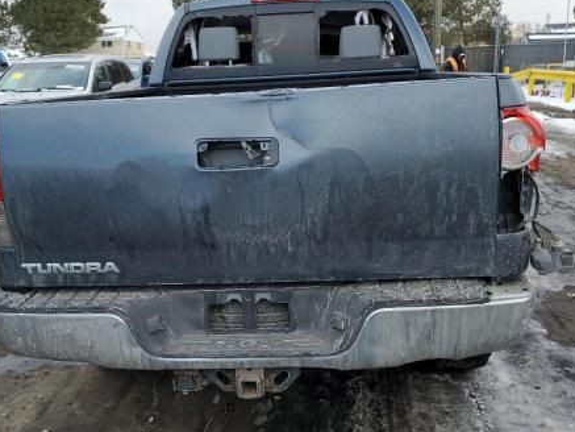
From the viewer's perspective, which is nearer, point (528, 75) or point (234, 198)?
point (234, 198)

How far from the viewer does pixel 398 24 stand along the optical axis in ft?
16.6

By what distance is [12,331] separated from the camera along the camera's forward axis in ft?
9.06

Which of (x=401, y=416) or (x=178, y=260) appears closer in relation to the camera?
(x=178, y=260)

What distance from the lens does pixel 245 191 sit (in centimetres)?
267

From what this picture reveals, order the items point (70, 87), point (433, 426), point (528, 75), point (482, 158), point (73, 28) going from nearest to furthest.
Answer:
point (482, 158) → point (433, 426) → point (70, 87) → point (528, 75) → point (73, 28)

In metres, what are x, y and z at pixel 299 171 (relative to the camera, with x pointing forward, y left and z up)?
(2.64, -0.04, 0.17)

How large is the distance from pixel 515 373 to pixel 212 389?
1701mm

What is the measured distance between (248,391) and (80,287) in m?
0.82

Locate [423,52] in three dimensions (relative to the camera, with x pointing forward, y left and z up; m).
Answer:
(4.85, -0.93, 1.13)

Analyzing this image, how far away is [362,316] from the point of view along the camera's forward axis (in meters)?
2.62

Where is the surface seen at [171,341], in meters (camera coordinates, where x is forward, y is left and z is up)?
(2.77, 0.47, -0.51)

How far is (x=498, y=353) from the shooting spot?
13.7 ft

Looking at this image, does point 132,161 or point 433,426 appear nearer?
point 132,161

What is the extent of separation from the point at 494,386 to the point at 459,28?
180 ft

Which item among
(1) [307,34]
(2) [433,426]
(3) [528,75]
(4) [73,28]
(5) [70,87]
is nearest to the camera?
(2) [433,426]

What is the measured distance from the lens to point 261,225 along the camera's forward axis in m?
2.70

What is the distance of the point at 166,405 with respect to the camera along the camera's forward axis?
3.69 metres

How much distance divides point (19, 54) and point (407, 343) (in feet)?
137

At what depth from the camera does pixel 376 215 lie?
2678 mm

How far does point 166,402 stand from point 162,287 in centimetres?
115

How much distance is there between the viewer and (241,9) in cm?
511

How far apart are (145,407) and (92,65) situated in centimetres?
993
